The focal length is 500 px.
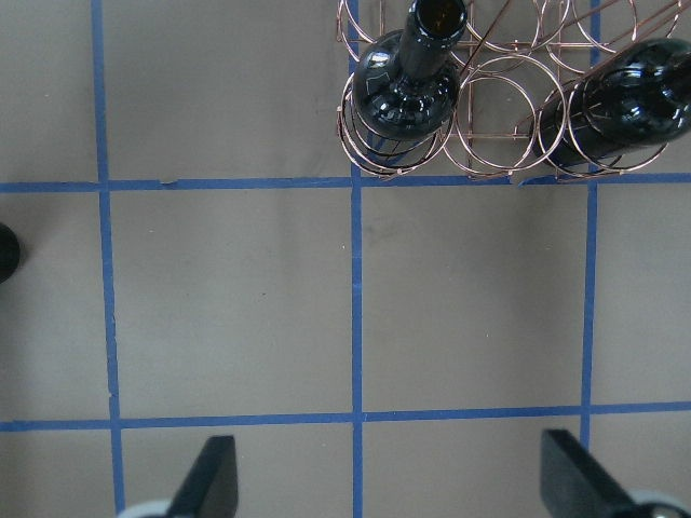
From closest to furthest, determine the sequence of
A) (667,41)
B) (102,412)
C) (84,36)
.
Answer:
(667,41)
(84,36)
(102,412)

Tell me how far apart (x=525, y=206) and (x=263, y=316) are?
0.931ft

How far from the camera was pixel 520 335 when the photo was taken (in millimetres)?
511

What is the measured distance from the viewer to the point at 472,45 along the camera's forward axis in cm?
48.3

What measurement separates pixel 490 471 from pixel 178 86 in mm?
499

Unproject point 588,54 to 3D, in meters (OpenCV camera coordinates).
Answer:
(0.233, -0.198, 0.488)

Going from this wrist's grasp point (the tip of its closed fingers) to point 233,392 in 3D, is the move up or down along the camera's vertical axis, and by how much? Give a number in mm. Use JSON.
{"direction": "down", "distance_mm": 79}

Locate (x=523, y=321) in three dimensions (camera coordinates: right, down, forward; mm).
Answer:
(175, 67, 509)

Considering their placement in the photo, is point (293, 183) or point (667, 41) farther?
point (293, 183)

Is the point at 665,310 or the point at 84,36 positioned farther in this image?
the point at 665,310

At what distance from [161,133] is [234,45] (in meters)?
0.109

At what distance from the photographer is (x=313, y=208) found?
1.614 ft

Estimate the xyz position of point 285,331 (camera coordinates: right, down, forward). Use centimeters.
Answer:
(-6.7, 7.7, 50.2)

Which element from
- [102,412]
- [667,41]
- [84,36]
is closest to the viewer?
[667,41]

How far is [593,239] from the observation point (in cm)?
50.4

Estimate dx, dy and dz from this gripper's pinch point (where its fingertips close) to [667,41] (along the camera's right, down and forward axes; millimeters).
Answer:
(198, -202, 168)

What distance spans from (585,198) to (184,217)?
1.311 ft

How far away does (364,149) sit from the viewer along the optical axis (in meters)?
0.431

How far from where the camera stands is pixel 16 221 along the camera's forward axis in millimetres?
483

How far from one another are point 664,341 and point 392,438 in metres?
0.300

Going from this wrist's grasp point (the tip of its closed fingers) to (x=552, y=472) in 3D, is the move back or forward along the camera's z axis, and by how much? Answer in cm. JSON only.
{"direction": "back", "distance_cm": 2.3}

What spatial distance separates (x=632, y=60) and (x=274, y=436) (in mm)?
451

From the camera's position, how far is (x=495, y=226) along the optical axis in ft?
1.639

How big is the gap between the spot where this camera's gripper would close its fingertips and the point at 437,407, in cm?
37.6

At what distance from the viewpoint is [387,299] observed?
0.502 meters

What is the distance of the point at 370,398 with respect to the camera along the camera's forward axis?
1.676ft

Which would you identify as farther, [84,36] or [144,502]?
[144,502]
